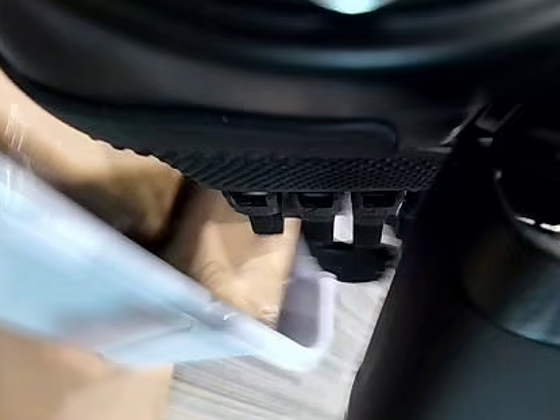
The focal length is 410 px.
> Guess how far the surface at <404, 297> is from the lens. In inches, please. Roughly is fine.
3
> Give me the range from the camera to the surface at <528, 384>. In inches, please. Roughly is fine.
2
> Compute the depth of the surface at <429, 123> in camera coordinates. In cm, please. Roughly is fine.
6
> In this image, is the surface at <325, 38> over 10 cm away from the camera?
no
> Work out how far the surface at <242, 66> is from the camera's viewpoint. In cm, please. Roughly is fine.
6
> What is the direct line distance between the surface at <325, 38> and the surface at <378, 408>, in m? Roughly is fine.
0.07
